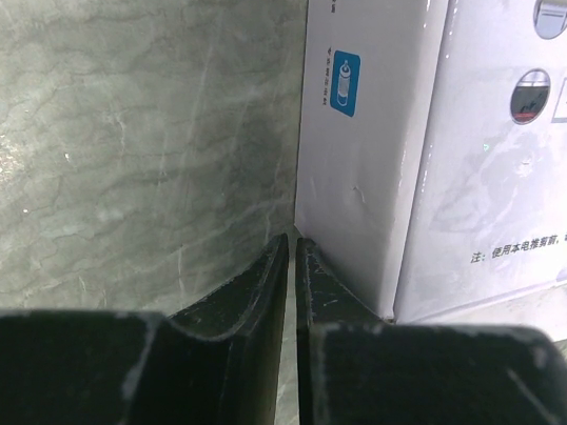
Tell the distance of the fingers tips to the box at (524,230). In millimetres, please. Tell me briefly. 75 mm, roughly.
